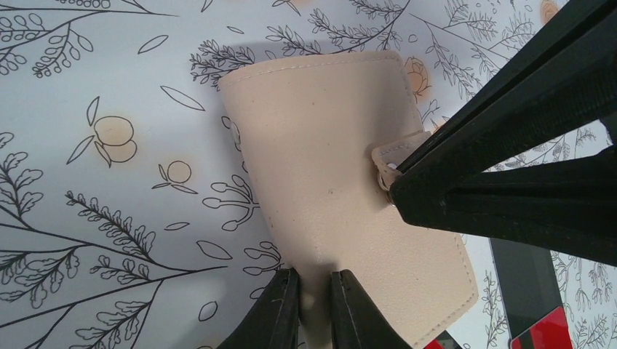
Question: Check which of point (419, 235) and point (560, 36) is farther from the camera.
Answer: point (419, 235)

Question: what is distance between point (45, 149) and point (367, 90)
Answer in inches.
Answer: ~3.7 in

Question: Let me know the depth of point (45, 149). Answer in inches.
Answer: ~3.1 in

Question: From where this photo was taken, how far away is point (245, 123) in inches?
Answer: ~3.5 in

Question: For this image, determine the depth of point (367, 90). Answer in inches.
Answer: ~4.2 in

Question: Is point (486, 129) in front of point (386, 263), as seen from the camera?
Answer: yes

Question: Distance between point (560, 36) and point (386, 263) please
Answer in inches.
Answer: ~3.0 in

